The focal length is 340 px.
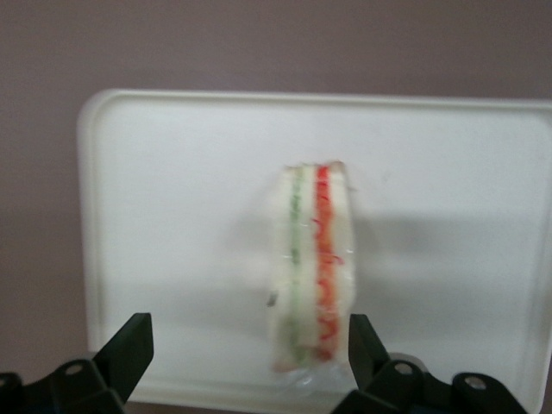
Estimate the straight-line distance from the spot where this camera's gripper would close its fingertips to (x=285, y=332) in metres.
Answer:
0.105

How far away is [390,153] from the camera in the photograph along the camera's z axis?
26.2cm

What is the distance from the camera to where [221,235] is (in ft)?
0.928

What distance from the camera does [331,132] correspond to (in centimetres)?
26.3

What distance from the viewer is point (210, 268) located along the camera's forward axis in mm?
287

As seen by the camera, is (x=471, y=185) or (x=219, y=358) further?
(x=219, y=358)

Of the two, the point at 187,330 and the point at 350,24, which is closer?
the point at 350,24

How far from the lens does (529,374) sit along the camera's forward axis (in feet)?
0.912

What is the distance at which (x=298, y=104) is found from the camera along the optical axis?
0.262m

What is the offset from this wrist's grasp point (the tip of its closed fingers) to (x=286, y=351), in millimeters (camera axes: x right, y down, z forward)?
(19, 57, 98)

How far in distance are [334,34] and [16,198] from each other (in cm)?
30.4

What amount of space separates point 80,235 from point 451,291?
0.322m

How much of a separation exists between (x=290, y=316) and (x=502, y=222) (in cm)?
18.3

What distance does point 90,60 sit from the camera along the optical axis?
272mm

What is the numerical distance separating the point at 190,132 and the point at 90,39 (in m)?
0.110

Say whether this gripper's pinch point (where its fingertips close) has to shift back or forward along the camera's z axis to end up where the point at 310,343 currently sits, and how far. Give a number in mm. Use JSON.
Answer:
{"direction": "forward", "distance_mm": 92}

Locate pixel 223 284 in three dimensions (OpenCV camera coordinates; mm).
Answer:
(-47, 63, 288)

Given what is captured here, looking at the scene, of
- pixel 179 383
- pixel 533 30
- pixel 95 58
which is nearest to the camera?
pixel 533 30

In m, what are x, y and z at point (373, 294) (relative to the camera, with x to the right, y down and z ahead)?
(0.080, 0.070, 0.280)

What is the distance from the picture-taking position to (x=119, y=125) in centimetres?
27.6

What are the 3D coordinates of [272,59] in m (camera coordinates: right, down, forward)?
(-0.005, -0.119, 0.260)

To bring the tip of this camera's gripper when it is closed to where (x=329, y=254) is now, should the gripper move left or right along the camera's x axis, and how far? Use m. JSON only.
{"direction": "right", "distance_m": 0.051}

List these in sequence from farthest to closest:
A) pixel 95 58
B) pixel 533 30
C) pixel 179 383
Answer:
pixel 179 383 > pixel 95 58 > pixel 533 30

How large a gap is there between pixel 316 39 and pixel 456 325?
25.8 centimetres

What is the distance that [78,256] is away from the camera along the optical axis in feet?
0.979

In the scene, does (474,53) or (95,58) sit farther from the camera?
(95,58)

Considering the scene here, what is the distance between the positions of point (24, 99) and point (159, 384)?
276 mm
